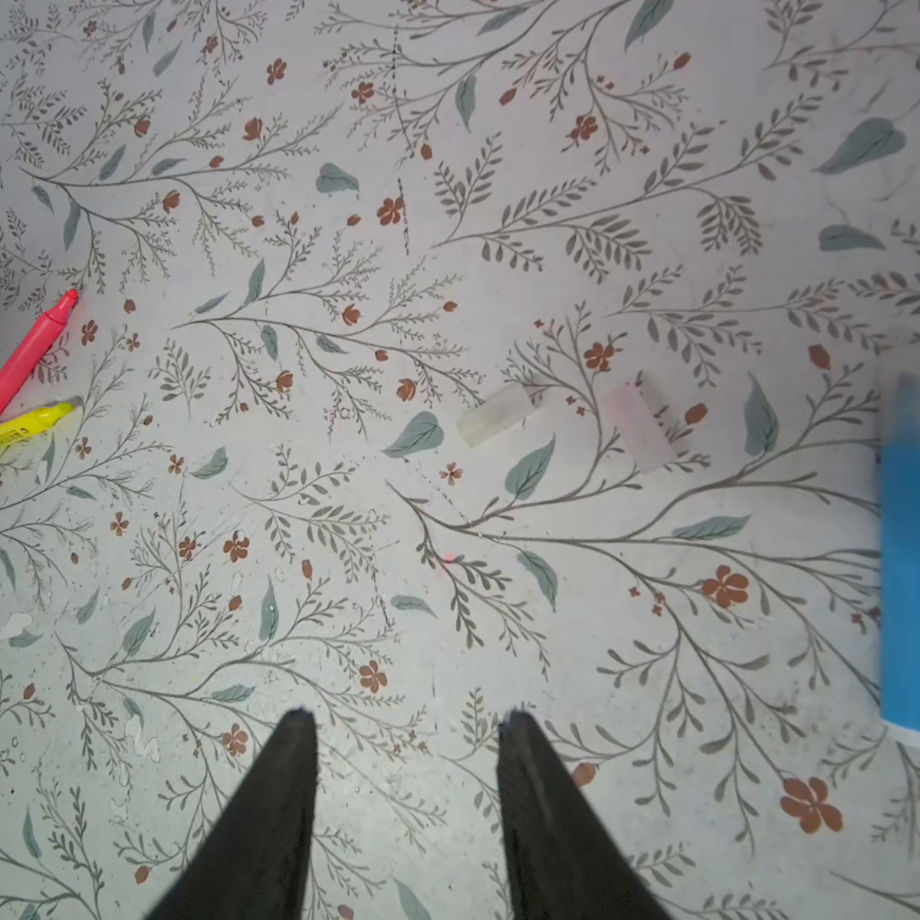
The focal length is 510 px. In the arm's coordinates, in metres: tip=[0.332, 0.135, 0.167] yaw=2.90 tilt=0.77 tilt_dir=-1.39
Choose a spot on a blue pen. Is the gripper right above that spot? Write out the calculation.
Blue pen: at (909, 589)
Spot straight below the gripper: (526, 636)
Gap right in the picture ≈ 0.137 m
Gap up in the picture ≈ 0.021 m
Picture right, in the arm's axes = (cos(yaw), sin(yaw)) = (cos(2.90), sin(2.90)) = (-0.971, 0.239)
Picture up, in the arm's axes = (-sin(yaw), cos(yaw)) = (-0.239, -0.971)
Move = gap right × picture right + gap up × picture up = 0.137 × (-0.971, 0.239) + 0.021 × (-0.239, -0.971) = (-0.138, 0.012) m
Goal = tip + move = (0.332, 0.135) + (-0.138, 0.012) = (0.194, 0.147) m
Length of the move = √((-0.138)² + 0.012²) = 0.139 m
Lined up (within 0.02 m)? 0.139 ≥ 0.02, so no
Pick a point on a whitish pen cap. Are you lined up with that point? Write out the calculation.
Whitish pen cap: at (497, 416)
Spot straight below the gripper: (526, 636)
Gap right in the picture ≈ -0.007 m
Gap up in the picture ≈ 0.095 m
Picture right, in the arm's axes = (cos(yaw), sin(yaw)) = (cos(2.90), sin(2.90)) = (-0.971, 0.239)
Picture up, in the arm's axes = (-sin(yaw), cos(yaw)) = (-0.239, -0.971)
Move = gap right × picture right + gap up × picture up = -0.007 × (-0.971, 0.239) + 0.095 × (-0.239, -0.971) = (-0.016, -0.094) m
Goal = tip + move = (0.332, 0.135) + (-0.016, -0.094) = (0.316, 0.041) m
Length of the move = √((-0.016)² + (-0.094)²) = 0.095 m
Lined up (within 0.02 m)? 0.095 ≥ 0.02, so no
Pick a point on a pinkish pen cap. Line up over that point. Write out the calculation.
Pinkish pen cap: at (641, 426)
Spot straight below the gripper: (526, 636)
Gap right in the picture ≈ 0.055 m
Gap up in the picture ≈ 0.085 m
Picture right, in the arm's axes = (cos(yaw), sin(yaw)) = (cos(2.90), sin(2.90)) = (-0.971, 0.239)
Picture up, in the arm's axes = (-sin(yaw), cos(yaw)) = (-0.239, -0.971)
Move = gap right × picture right + gap up × picture up = 0.055 × (-0.971, 0.239) + 0.085 × (-0.239, -0.971) = (-0.074, -0.069) m
Goal = tip + move = (0.332, 0.135) + (-0.074, -0.069) = (0.258, 0.066) m
Length of the move = √((-0.074)² + (-0.069)²) = 0.101 m
Lined up already (within 0.02 m)? 0.101 ≥ 0.02, so no
